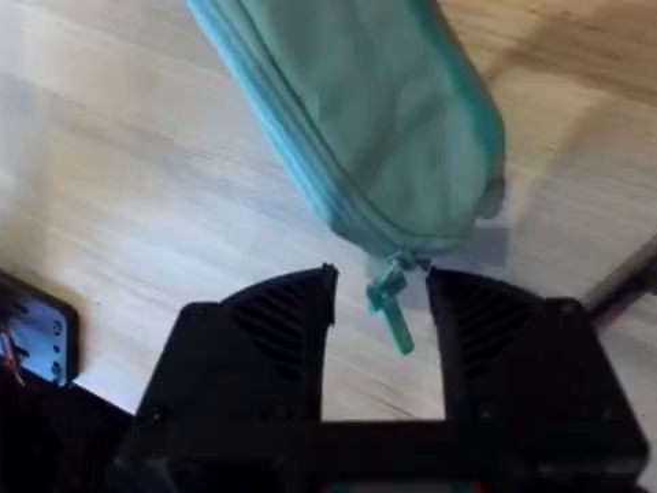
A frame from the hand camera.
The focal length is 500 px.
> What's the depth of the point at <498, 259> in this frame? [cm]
24.2 centimetres.
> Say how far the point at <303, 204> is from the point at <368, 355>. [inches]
3.8 inches.
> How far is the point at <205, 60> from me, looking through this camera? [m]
0.278 metres.
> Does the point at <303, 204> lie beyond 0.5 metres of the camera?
No.
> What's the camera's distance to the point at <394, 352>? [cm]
28.5 centimetres.
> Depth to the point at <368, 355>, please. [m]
0.293 metres.
